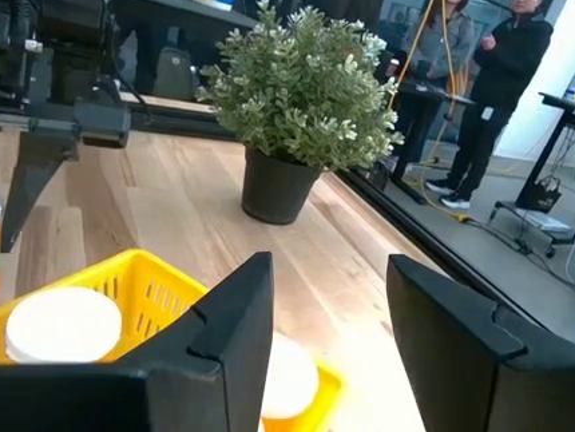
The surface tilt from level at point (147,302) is 73°.
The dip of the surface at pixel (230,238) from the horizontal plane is 0°.
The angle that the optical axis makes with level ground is 27°.
